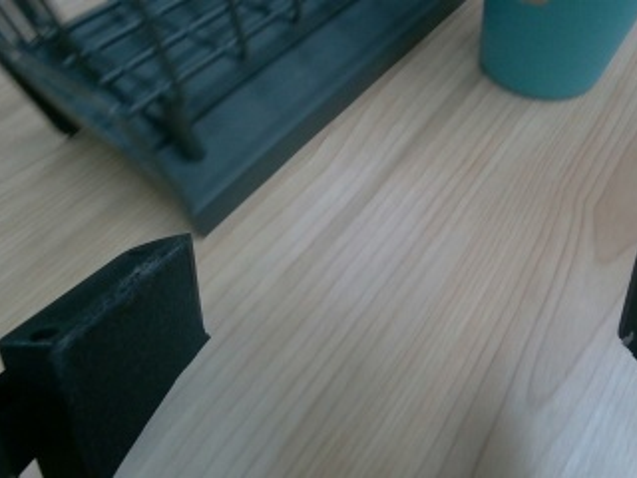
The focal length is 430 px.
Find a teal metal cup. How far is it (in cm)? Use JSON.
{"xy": [550, 38], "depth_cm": 17.2}
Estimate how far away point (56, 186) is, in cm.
18.0
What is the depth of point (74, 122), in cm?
19.2
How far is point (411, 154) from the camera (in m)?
0.18
